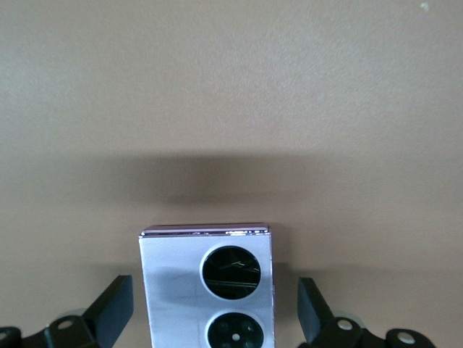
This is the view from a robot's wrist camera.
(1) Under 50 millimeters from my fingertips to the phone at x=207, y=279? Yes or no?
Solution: yes
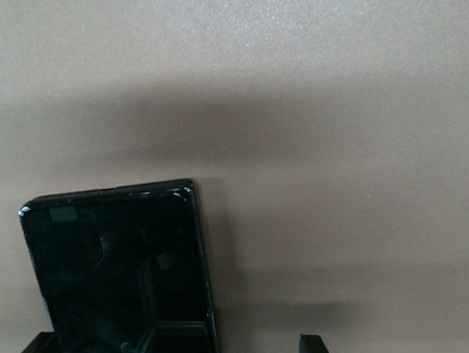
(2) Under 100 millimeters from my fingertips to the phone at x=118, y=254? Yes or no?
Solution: yes
